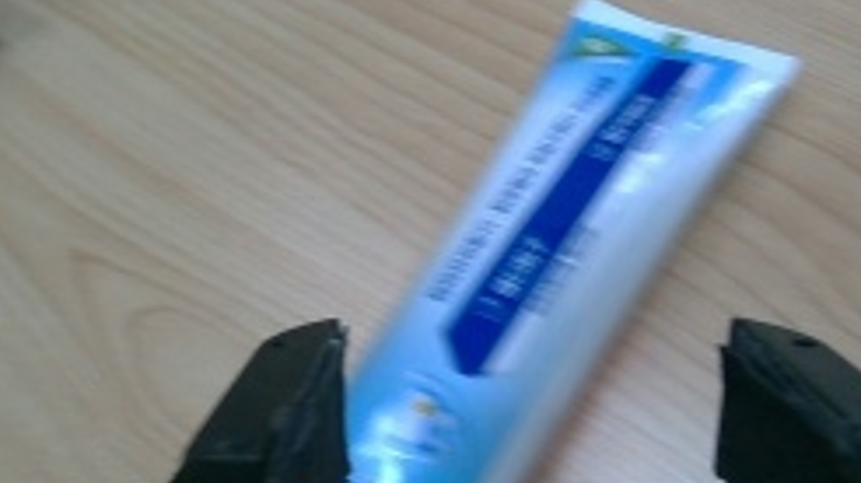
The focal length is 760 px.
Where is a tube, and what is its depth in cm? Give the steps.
Position in the image: (568, 264)
Edge pixels: (392, 315), (555, 418)
Span in pixels = √((555 - 392)² + (418 - 315)²) = 193 px
Actual span ≈ 3.7 cm
Distance = focal length × actual span / span in pixels = 760 × 3.7 / 193 = 14.6 cm
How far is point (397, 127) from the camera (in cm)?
21.0
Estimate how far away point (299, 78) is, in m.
0.226
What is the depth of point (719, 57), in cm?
19.3
